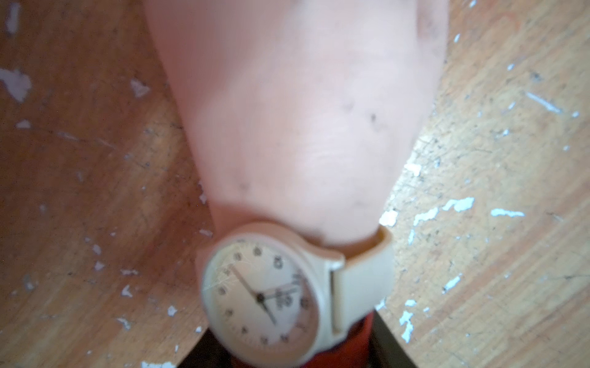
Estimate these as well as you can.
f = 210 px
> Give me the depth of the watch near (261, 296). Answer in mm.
Roughly 49 millimetres.
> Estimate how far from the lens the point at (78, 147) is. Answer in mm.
Roughly 83 millimetres.
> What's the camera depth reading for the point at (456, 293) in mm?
Roughly 118 millimetres.
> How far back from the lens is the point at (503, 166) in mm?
Roughly 101 millimetres.
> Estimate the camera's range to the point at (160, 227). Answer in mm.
Roughly 94 millimetres.
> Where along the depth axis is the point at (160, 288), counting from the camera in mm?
Roughly 101 millimetres.
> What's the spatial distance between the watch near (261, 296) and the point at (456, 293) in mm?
Roughly 125 millimetres.
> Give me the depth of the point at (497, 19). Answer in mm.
Roughly 85 millimetres.
